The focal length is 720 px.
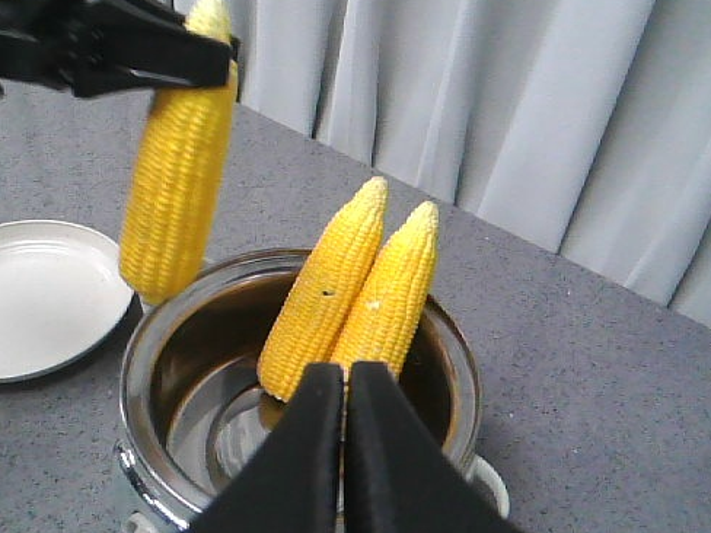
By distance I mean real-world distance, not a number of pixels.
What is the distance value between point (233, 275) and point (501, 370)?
28.2 cm

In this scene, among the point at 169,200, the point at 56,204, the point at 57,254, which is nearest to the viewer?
the point at 169,200

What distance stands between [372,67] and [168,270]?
0.487 meters

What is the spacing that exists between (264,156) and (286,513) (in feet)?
2.732

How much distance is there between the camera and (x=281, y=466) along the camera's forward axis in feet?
0.274

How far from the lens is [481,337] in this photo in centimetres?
70.0

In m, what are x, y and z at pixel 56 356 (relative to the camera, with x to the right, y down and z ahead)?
(-0.254, 0.076, 0.614)

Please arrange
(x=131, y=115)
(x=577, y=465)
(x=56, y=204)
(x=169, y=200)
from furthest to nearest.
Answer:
(x=131, y=115) > (x=56, y=204) > (x=577, y=465) > (x=169, y=200)

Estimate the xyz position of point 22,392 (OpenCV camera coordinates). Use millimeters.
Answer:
(-273, 103, 596)

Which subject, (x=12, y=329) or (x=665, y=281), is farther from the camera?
(x=665, y=281)

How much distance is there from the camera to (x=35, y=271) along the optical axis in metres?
0.687

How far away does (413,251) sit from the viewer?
1.643 ft

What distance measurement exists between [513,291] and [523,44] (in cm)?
25.2

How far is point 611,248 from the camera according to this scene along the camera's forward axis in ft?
2.532

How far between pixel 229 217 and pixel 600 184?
39.4 cm

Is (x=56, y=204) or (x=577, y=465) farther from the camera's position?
(x=56, y=204)

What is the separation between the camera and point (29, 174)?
81.0 centimetres

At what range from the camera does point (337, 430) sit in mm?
94

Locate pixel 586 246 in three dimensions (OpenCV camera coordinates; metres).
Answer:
(0.252, -0.022, 0.788)

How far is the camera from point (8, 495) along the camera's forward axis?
1.741 feet

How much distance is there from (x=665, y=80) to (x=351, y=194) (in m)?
0.355

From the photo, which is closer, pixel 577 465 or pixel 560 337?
pixel 577 465

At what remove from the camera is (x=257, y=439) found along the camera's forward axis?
54.8 cm
